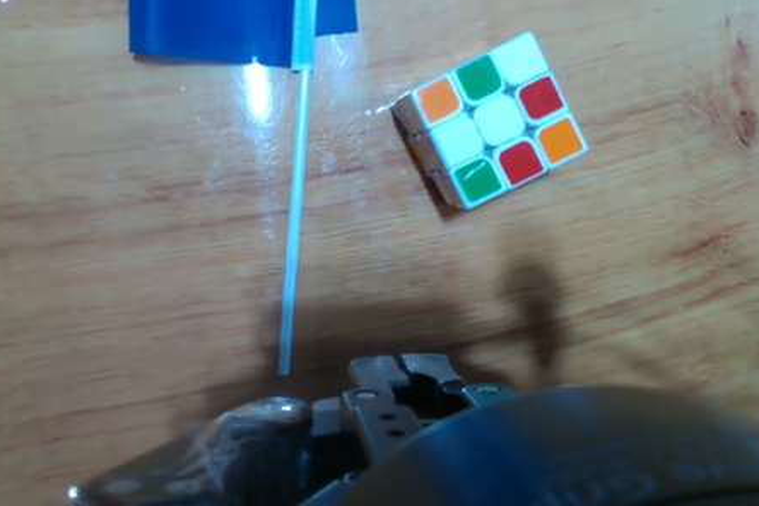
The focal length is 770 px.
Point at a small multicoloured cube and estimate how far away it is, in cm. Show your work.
Position in the image: (488, 120)
Opposite edges: (460, 67), (519, 185)
Size in the image = sqrt((519 - 460)**2 + (185 - 67)**2) = 132 px
Actual size ~ 5.4 cm
Distance = focal length * actual size / size in the image = 770 * 5.4 / 132 = 31.5 cm
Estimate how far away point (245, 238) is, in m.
0.38
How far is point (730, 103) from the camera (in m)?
0.37
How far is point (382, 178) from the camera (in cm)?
37.5
